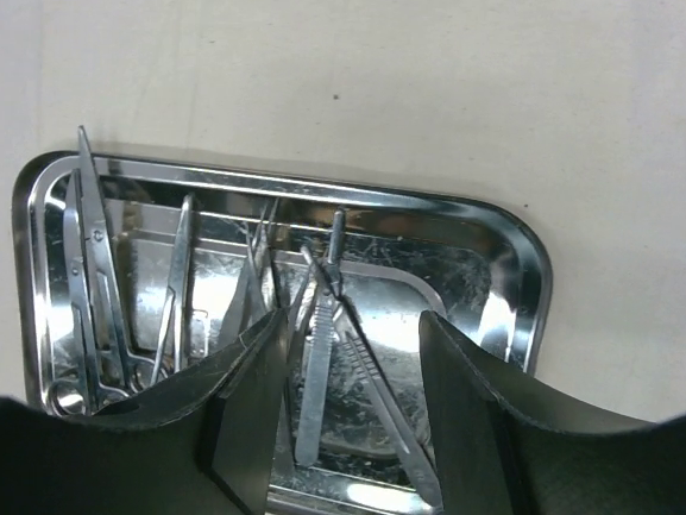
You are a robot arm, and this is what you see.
Quick one: the spot at <660, 211> nearer the lens than the spot at <131, 265>? (yes/no) Answer: Yes
The spot at <138, 177> is how far from the camera? Use a full sentence. Answer: The spot at <138, 177> is at a depth of 0.213 m.
Give the depth of the spot at <488, 245> relative to the camera. Use a full sentence. Answer: From the lens, the spot at <488, 245> is about 0.185 m away.
Depth estimate for the spot at <539, 269>, please. Use a full sentence. Answer: The camera sees the spot at <539, 269> at a depth of 0.178 m.
How much distance separates the camera from the spot at <153, 74>? Use a full sentence. Answer: In camera coordinates, the spot at <153, 74> has a depth of 0.204 m.
